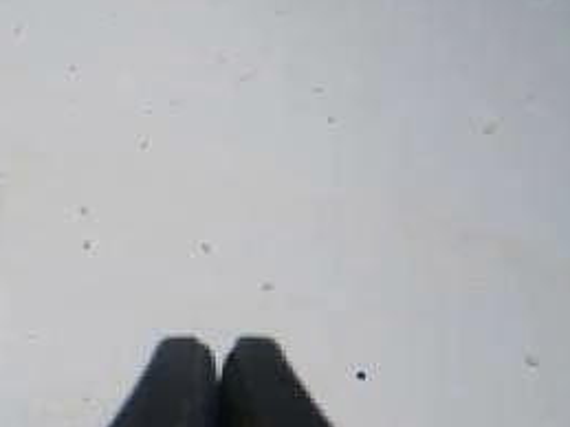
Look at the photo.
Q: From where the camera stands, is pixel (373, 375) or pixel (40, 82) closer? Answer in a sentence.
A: Of pixel (373, 375) and pixel (40, 82), nearest the camera position is pixel (373, 375).
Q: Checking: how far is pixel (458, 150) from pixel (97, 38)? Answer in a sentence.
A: As the crow flies, pixel (458, 150) to pixel (97, 38) is 0.202 m.
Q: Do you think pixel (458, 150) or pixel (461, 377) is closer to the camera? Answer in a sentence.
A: Of pixel (461, 377) and pixel (458, 150), the one nearer the lens is pixel (461, 377).
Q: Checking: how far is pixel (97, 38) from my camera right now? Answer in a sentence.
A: Seen from the camera, pixel (97, 38) lies at a depth of 0.563 m.
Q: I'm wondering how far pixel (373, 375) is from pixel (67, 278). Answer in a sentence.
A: Going straight from pixel (67, 278) to pixel (373, 375) covers 0.122 m.
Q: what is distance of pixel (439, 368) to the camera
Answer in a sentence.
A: In camera coordinates, pixel (439, 368) has a depth of 0.380 m.
